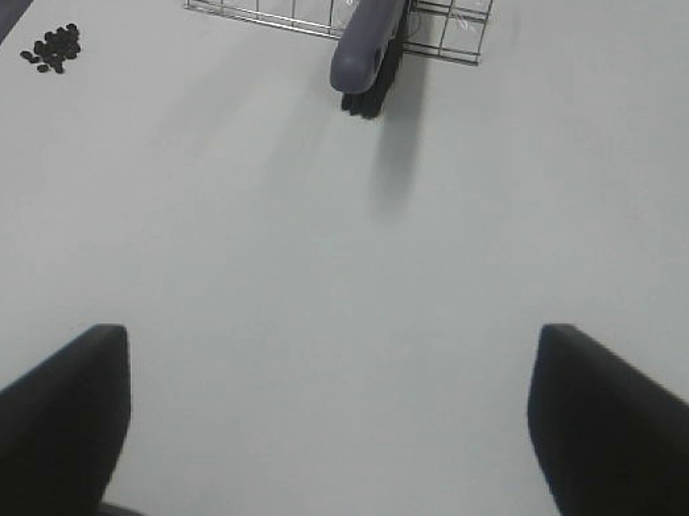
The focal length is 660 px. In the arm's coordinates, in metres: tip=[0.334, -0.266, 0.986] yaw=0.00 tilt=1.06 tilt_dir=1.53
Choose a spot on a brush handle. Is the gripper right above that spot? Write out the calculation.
Brush handle: pixel (359, 56)
Where the gripper would land: below the picture
Offset right in the picture ≈ 0.032 m
Offset up in the picture ≈ 0.264 m
Picture right, in the arm's axes = (cos(yaw), sin(yaw)) = (cos(0.00), sin(0.00)) = (1.000, 0.000)
Picture up, in the arm's axes = (-sin(yaw), cos(yaw)) = (0.000, 1.000)
Move = offset right × picture right + offset up × picture up = 0.032 × (1.000, 0.000) + 0.264 × (0.000, 1.000) = (0.032, 0.264) m
Goal = tip + move = (0.334, -0.266) + (0.032, 0.264) = (0.366, -0.002) m
Length of the move = √(0.032² + 0.264²) = 0.266 m
Lined up (within 0.02 m)? 0.266 ≥ 0.02, so no
